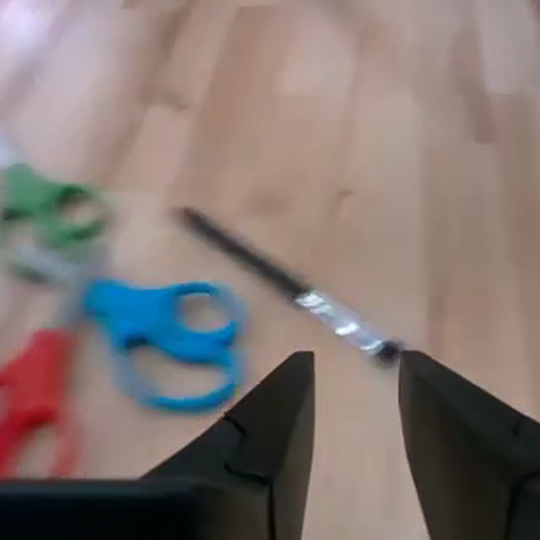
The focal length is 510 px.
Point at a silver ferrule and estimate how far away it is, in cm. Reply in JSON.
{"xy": [339, 318], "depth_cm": 22.5}
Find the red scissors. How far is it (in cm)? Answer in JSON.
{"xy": [29, 378], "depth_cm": 20.0}
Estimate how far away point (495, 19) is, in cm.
36.3
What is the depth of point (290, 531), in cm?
7.0
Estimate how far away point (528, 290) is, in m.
0.23
